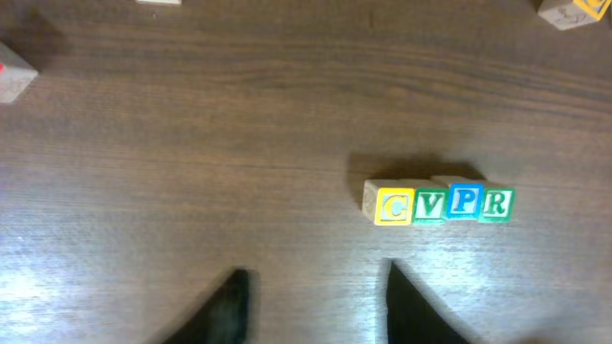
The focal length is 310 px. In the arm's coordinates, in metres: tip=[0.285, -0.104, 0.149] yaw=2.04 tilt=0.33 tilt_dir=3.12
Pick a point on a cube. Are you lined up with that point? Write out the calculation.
Cube: pixel (387, 194)
Where the gripper would land: (274, 181)
Error right in the image ≈ 0.084 m
Error up in the image ≈ -0.006 m
Image right, in the arm's axes = (cos(yaw), sin(yaw)) = (cos(2.04), sin(2.04)) = (-0.452, 0.892)
Image up, in the arm's axes = (-sin(yaw), cos(yaw)) = (-0.892, -0.452)
Move = error right * image right + error up * image up = 0.084 * (-0.452, 0.892) + (-0.006) * (-0.892, -0.452) = (-0.033, 0.078) m
Goal = tip + move = (0.285, -0.104) + (-0.033, 0.078) = (0.252, -0.026) m
Distance to move = sqrt((-0.033)^2 + 0.078^2) = 0.085 m
Lined up (within 0.02 m)? 0.085 >= 0.02, so no
